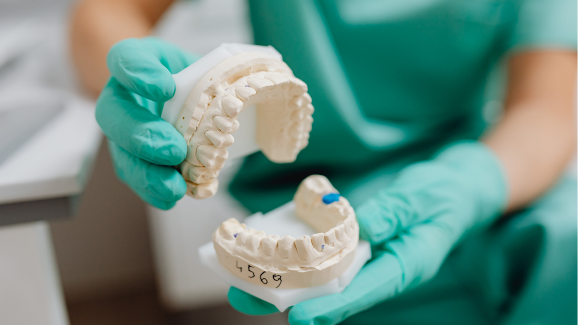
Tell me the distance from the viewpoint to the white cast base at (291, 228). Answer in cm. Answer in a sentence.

From the viewpoint of this photo, the white cast base at (291, 228) is 28.7 cm away.

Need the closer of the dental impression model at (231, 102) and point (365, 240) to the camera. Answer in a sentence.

Comparing how far the dental impression model at (231, 102) and point (365, 240) are from the camera, the nearer is the dental impression model at (231, 102).

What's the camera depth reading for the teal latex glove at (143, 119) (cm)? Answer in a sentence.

The photo places the teal latex glove at (143, 119) at a depth of 25.4 cm.

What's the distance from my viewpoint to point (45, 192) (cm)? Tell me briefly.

From the lens, point (45, 192) is about 28.7 cm away.

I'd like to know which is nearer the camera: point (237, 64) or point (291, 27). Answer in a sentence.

Comparing point (237, 64) and point (291, 27), the smaller distance from the camera belongs to point (237, 64).

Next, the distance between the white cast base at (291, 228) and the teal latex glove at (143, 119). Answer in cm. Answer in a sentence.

The real-world distance between the white cast base at (291, 228) and the teal latex glove at (143, 119) is approximately 9.0 cm.

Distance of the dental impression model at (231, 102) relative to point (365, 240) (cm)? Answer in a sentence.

The distance of point (365, 240) from the dental impression model at (231, 102) is about 10.1 cm.

